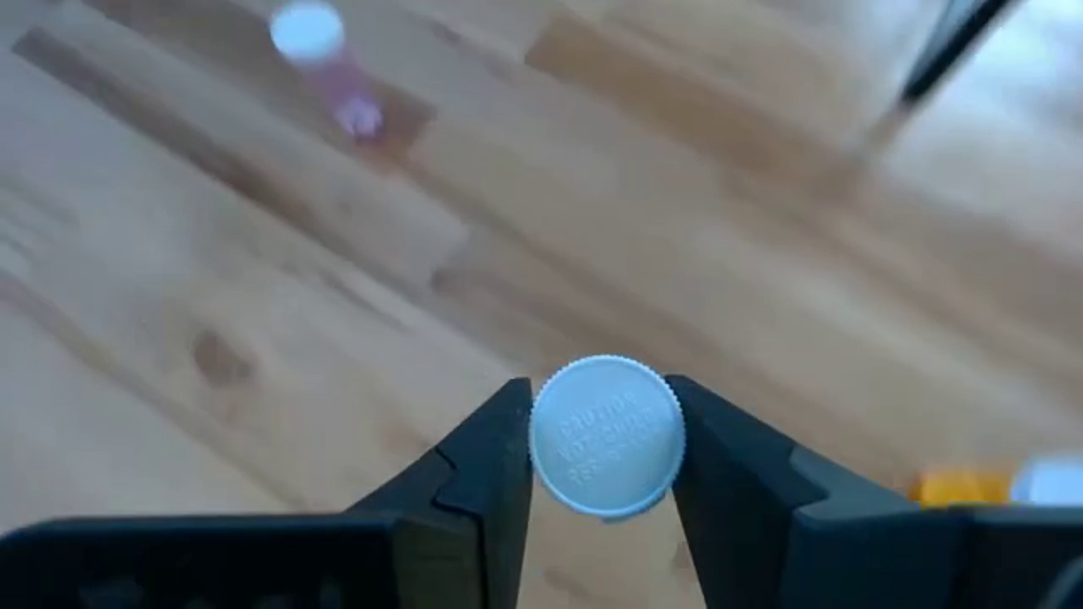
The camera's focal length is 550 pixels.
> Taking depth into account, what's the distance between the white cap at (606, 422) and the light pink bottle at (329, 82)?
0.205 meters
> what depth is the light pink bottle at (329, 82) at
0.229 meters
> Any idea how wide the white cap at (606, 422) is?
0.026 meters
